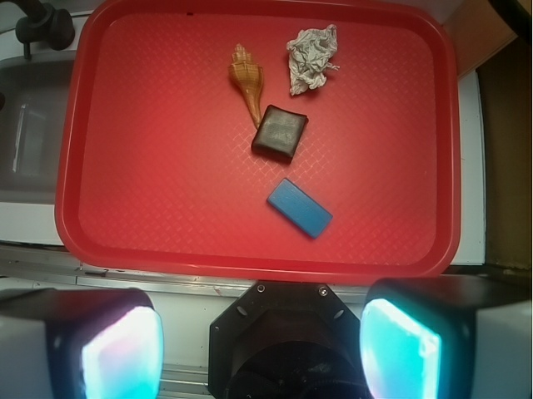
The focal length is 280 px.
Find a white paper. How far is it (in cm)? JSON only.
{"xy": [312, 58], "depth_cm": 26.4}
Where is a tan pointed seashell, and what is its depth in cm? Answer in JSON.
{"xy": [247, 79], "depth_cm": 26.8}
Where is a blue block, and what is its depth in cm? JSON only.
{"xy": [300, 209], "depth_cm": 26.7}
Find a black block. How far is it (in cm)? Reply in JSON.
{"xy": [281, 134], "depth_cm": 26.3}
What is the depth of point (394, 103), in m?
0.288
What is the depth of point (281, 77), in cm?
29.1
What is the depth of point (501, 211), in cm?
26.6
